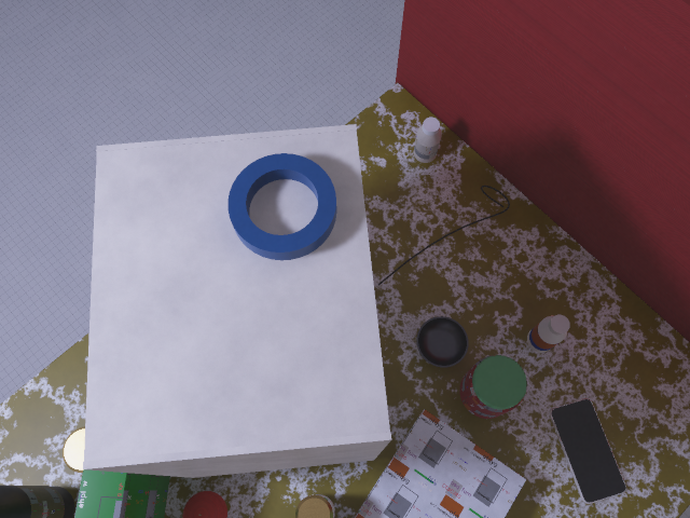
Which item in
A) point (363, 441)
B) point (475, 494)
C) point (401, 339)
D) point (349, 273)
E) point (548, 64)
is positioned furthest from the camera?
point (401, 339)

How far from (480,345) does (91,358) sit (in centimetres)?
67.9

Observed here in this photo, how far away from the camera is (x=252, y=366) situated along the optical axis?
644mm

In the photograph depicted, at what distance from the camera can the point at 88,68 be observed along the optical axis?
215.6 cm

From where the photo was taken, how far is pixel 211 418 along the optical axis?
0.627m

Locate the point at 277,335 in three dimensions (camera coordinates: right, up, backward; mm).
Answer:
(-68, -77, -655)

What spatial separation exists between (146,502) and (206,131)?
54.43 inches

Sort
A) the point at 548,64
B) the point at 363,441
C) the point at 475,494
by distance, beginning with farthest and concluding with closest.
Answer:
the point at 475,494 → the point at 548,64 → the point at 363,441

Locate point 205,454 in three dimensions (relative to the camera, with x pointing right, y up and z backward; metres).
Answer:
(-0.133, -0.186, -0.616)

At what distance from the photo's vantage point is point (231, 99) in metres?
2.112

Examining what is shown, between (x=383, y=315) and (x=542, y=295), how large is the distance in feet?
0.939

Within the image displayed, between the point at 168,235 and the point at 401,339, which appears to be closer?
the point at 168,235

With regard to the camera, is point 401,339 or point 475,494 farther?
point 401,339

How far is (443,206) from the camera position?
1205mm

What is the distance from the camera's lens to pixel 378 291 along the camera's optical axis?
115.0cm

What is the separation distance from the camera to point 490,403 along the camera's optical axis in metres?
0.968

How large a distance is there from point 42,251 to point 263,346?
1532 mm

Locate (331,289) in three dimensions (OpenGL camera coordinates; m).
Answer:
(-0.014, -0.032, -0.671)

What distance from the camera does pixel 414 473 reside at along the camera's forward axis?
3.279 feet

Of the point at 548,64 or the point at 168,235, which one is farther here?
the point at 548,64

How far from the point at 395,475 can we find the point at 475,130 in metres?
0.631

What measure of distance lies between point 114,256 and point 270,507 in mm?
543

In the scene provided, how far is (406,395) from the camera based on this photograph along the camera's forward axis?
3.571 feet
